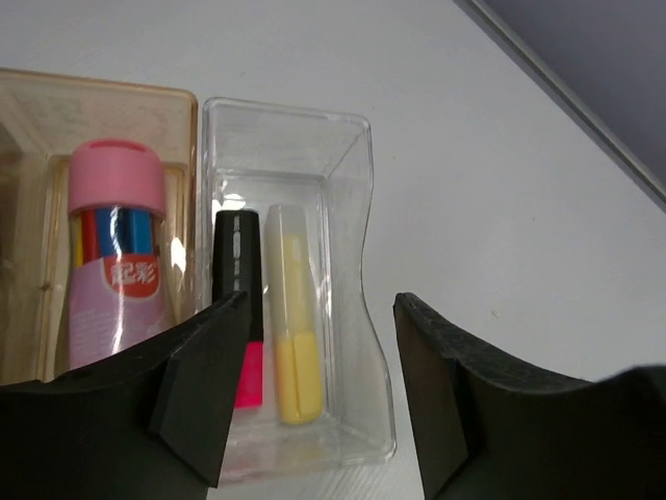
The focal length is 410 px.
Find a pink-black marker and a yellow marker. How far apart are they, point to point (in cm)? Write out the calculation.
Pink-black marker: at (237, 259), depth ~ 21.3 cm
Yellow marker: at (288, 313), depth ~ 21.3 cm
Difference in the image plane ~ 3.9 cm
Depth difference = 21.3 - 21.3 = 0.0 cm
Total distance = sqrt(difference in the image plane**2 + depth difference**2) = sqrt(3.9**2 + 0.0**2) = 3.9 cm
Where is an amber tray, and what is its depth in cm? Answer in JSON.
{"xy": [125, 98], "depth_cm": 17.2}
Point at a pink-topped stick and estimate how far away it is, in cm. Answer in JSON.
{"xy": [114, 251], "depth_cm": 17.1}
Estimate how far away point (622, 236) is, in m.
0.329
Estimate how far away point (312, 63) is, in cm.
27.6
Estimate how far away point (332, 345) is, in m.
0.235
